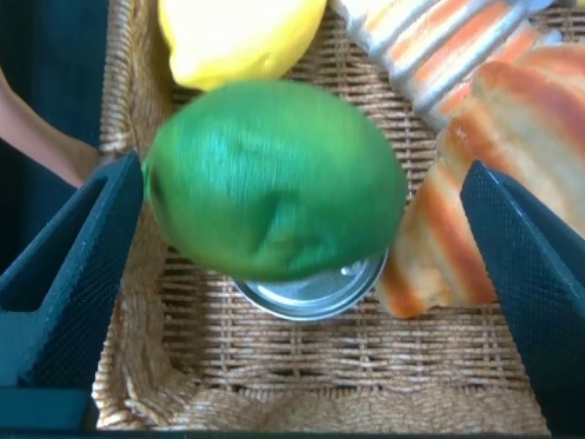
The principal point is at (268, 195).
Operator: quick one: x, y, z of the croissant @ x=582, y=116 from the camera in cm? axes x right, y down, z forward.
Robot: (9.6, -2.4, 13.6)
